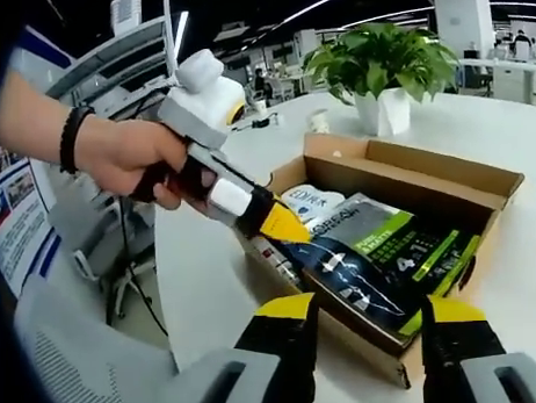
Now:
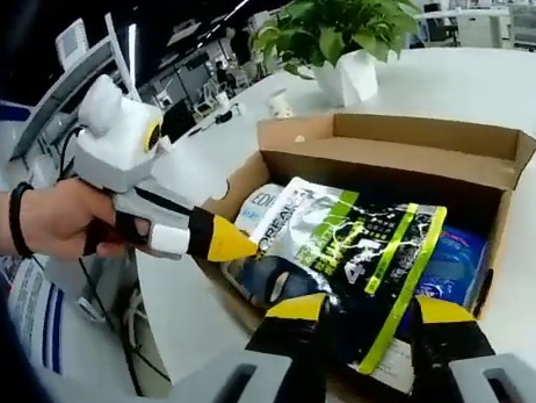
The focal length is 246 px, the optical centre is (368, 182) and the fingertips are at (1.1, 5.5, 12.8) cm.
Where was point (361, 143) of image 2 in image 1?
[388, 167]
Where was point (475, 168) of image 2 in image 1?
[476, 196]
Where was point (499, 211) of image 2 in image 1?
[486, 224]
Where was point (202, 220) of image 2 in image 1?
[264, 193]
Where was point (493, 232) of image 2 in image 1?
[479, 238]
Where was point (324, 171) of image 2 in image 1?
[357, 181]
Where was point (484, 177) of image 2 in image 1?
[481, 200]
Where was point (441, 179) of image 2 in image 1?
[445, 195]
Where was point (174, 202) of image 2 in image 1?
[236, 171]
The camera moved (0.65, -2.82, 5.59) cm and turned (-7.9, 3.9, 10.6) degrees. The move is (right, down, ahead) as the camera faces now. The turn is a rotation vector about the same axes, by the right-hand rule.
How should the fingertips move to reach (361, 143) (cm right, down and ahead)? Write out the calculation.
Same point in image 1: (388, 167)
Lens distortion: small
With the camera's turn undone = (388, 167) rotated by (7.9, -3.9, -10.6) degrees = (365, 131)
Shift in y = 131 − 143 = -12 px
Pixels from centre = 131 − 182 = -51 px
Depth = (focal length × move down − pixels from centre × move ahead) ÷ shift = (246 × (-2.82) − (-51) × 5.59) ÷ (-12) = (-693.72 − (-285.09)) ÷ (-12) = -408.63 ÷ (-12) = 34.1 cm
Right of the camera = (x − centre x) × depth ÷ focal length = (361 − 368) × 34.1 ÷ 246 = -1.0 cm
Down from the camera = (y − centre y) × depth ÷ focal length = (143 − 182) × 34.1 ÷ 246 = -5.4 cm
From the fingertips = (right, down, depth) − fingertips = (-1.0, -5.4, 34.1) − (1.1, 5.5, 12.8) = (-2.1, -10.9, 21.3) cm
If I closed now, would that point be between the fingertips? no
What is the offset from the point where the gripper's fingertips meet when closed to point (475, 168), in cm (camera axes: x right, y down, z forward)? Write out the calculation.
Same point in image 1: (476, 196)
Lens distortion: small
With the camera's turn undone = (476, 196) rotated by (7.9, -3.9, -10.6) degrees = (455, 144)
Shift in y = 144 − 168 = -24 px
Pixels from centre = 144 − 182 = -38 px
Depth = (focal length × move down − pixels from centre × move ahead) ÷ shift = (246 × (-2.82) − (-38) × 5.59) ÷ (-24) = (-693.72 − (-212.42)) ÷ (-24) = -481.3 ÷ (-24) = 20.1 cm
Right of the camera ≈ 9.3 cm
Down from the camera ≈ -1.2 cm
From the fingertips = (right, down, depth) − fingertips = (9.3, -1.2, 20.1) − (1.1, 5.5, 12.8) = (8.2, -6.7, 7.3) cm
If I closed now, would that point be between the fingertips? no
